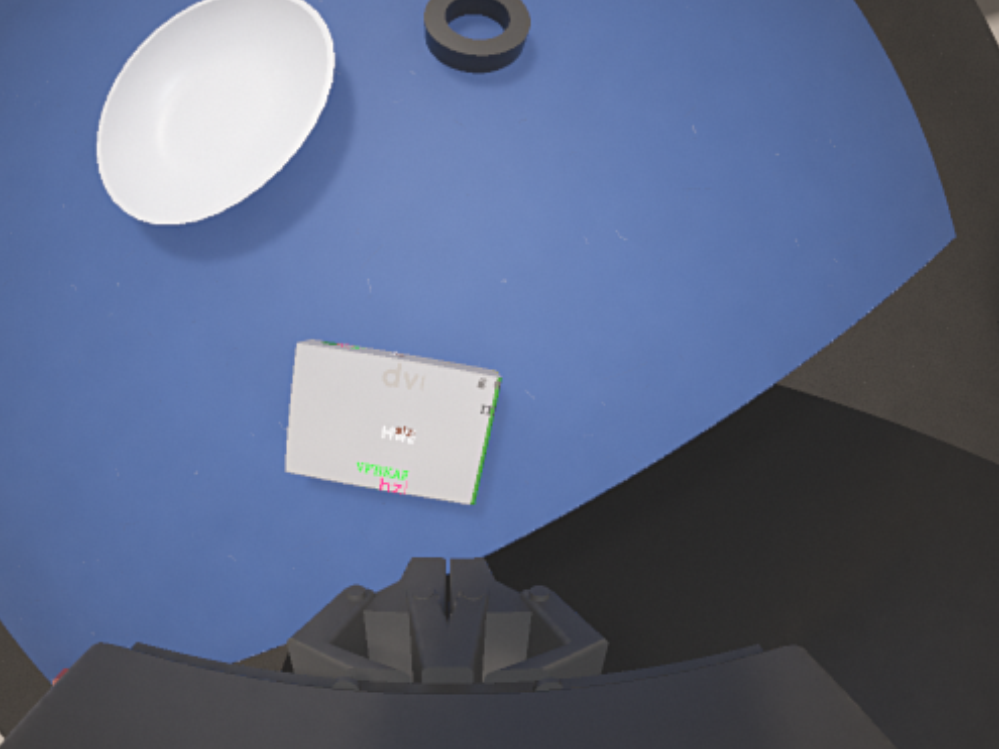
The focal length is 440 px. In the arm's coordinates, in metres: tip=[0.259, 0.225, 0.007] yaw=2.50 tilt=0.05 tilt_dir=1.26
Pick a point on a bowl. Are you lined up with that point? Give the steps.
Bowl: at (214, 105)
Going straight down, the gripper lands at: (445, 476)
Error right in the picture: about -0.125 m
Error up in the picture: about 0.195 m
Picture right, in the arm's axes = (cos(yaw), sin(yaw)) = (cos(2.50), sin(2.50)) = (-0.801, 0.598)
Picture up, in the arm's axes = (-sin(yaw), cos(yaw)) = (-0.598, -0.801)
Move = error right * picture right + error up * picture up = -0.125 * (-0.801, 0.598) + 0.195 * (-0.598, -0.801) = (-0.016, -0.231) m
Target = tip + move = (0.259, 0.225) + (-0.016, -0.231) = (0.243, -0.006) m
Distance to move = sqrt((-0.016)^2 + (-0.231)^2) = 0.232 m
Lined up (within 0.02 m)? 0.232 >= 0.02, so no
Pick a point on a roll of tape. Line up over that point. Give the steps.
Roll of tape: at (481, 5)
Going straight down, the gripper lands at: (445, 476)
Error right in the picture: about 0.016 m
Error up in the picture: about 0.244 m
Picture right, in the arm's axes = (cos(yaw), sin(yaw)) = (cos(2.50), sin(2.50)) = (-0.801, 0.598)
Picture up, in the arm's axes = (-sin(yaw), cos(yaw)) = (-0.598, -0.801)
Move = error right * picture right + error up * picture up = 0.016 * (-0.801, 0.598) + 0.244 * (-0.598, -0.801) = (-0.159, -0.186) m
Target = tip + move = (0.259, 0.225) + (-0.159, -0.186) = (0.100, 0.039) m
Distance to move = sqrt((-0.159)^2 + (-0.186)^2) = 0.245 m
Lined up already (within 0.02 m)? 0.245 >= 0.02, so no
